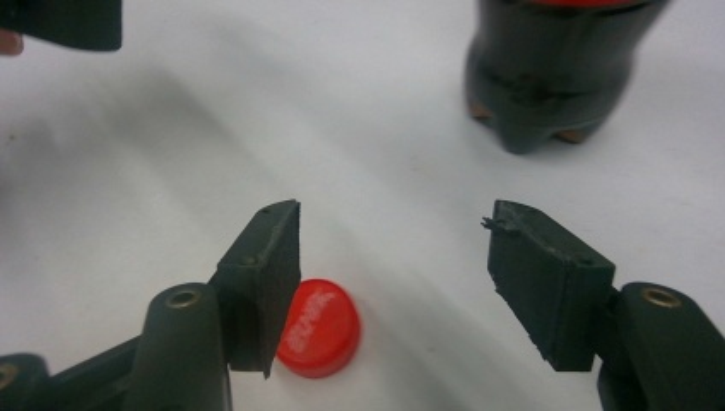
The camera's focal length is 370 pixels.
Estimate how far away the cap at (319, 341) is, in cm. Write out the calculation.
Real size ~ 3.0 cm
Edge pixels: (309, 376), (337, 285)
Apparent size = sqrt((337 - 309)**2 + (376 - 285)**2) = 95 px
Depth = focal length * real size / apparent size = 370 * 3.0 / 95 = 11.7 cm
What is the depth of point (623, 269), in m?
0.124
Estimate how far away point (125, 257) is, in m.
0.155
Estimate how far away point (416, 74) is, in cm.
19.8
